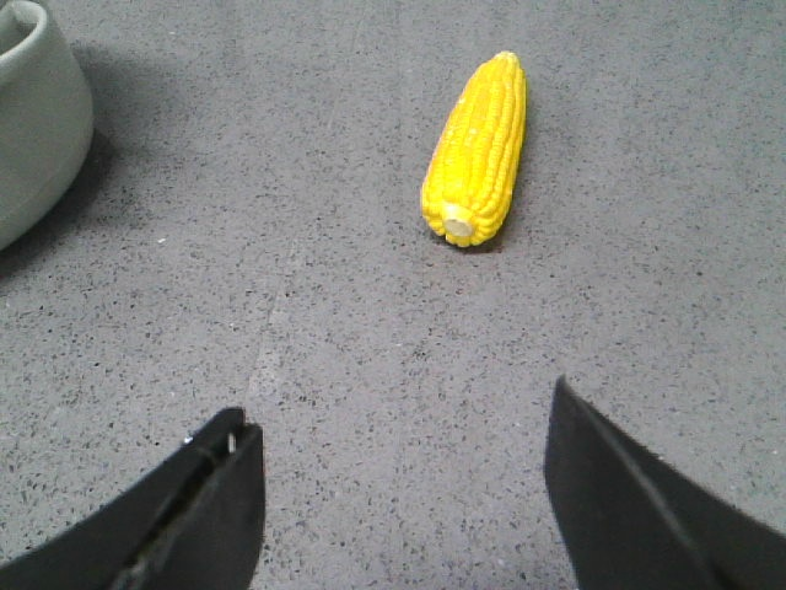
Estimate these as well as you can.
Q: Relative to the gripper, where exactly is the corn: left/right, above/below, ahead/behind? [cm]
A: right 4.1 cm / up 0.6 cm / forward 23.9 cm
